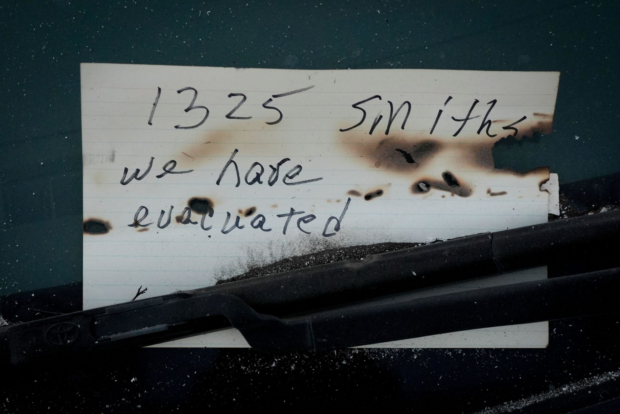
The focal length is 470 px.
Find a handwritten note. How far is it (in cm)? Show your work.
Pixel: (297, 171)
Edges: (85, 182), (546, 171)
Size in the image = sqrt((546 - 85)**2 + (182 - 171)**2) = 461 px
Physical size ~ 18.8 cm
Depth = focal length * physical size / size in the image = 470 * 18.8 / 461 = 19.2 cm
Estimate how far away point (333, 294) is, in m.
0.178
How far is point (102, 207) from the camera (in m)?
0.192
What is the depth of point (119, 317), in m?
0.171
